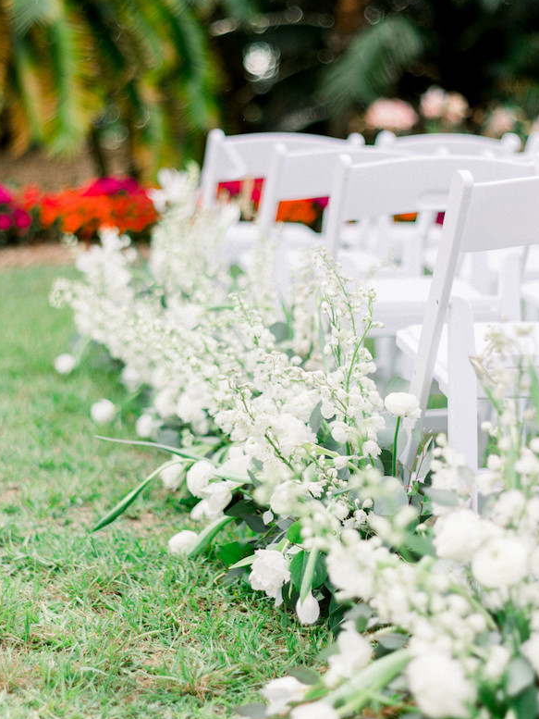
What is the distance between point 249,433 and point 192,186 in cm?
197

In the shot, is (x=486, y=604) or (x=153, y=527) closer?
(x=486, y=604)

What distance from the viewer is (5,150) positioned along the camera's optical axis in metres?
12.4

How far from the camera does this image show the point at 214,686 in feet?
5.98

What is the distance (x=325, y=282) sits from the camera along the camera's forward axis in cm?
199

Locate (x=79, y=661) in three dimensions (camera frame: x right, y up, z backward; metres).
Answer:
(-0.40, -0.63, -1.90)

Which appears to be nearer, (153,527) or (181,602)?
(181,602)

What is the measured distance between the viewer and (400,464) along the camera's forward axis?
2101 millimetres

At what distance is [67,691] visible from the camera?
70.4 inches

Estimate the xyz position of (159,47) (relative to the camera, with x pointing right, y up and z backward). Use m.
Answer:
(-1.02, 2.90, -8.31)

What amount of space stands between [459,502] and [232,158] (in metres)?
3.21

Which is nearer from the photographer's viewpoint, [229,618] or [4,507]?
[229,618]

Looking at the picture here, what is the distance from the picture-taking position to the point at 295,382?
6.71ft

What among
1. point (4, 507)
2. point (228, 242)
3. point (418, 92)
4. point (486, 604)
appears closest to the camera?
point (486, 604)

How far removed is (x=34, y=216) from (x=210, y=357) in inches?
221

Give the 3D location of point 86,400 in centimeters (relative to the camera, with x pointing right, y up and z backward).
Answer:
(-76, -17, -375)

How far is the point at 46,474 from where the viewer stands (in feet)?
9.83

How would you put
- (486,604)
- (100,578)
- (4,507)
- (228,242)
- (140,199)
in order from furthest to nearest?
(140,199), (228,242), (4,507), (100,578), (486,604)

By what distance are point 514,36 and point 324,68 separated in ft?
7.18

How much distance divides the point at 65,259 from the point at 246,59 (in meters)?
5.07

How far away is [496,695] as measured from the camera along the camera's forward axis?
4.40ft

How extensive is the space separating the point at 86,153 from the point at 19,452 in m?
9.83

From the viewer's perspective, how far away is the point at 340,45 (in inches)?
401
